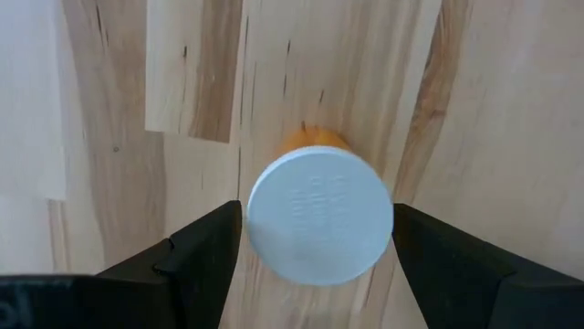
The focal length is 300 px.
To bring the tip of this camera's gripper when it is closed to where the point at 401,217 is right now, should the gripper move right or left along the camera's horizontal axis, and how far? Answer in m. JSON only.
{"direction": "right", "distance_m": 0.026}

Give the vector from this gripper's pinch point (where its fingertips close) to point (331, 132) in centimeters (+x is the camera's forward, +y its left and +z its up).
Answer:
(3.9, -0.9, 3.6)

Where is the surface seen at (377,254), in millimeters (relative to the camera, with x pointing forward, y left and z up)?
(93, -26, -28)

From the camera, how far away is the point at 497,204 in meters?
0.155

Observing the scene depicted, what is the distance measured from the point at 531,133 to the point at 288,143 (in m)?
0.120

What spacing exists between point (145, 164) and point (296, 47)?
0.099 metres

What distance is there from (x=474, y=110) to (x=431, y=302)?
0.335 feet

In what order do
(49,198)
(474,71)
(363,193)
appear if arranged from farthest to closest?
(49,198)
(474,71)
(363,193)

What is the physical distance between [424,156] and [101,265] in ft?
0.636

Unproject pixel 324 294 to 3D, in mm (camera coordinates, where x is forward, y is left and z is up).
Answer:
(174, -18, -75)

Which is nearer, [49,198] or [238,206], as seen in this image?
[238,206]

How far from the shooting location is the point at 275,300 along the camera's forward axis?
0.177 metres

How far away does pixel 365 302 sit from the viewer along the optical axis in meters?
0.175

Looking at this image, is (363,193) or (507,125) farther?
(507,125)

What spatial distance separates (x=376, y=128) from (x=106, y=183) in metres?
0.147

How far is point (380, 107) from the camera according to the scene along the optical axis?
0.144 meters

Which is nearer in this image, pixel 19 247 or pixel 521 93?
pixel 521 93

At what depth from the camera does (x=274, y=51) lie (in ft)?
0.457

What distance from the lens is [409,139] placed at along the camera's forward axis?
0.485 ft

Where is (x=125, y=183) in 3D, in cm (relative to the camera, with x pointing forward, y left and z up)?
(16.0, 9.2, -0.9)

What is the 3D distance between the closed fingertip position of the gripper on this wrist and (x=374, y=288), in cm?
8.9

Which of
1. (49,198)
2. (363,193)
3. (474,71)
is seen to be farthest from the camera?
(49,198)

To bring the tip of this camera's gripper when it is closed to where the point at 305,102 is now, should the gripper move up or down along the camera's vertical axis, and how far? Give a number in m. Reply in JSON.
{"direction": "up", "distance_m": 0.050}

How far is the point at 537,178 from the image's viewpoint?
151 mm

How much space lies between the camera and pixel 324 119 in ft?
0.482

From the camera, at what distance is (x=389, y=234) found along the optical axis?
0.300ft

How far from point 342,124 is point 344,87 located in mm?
18
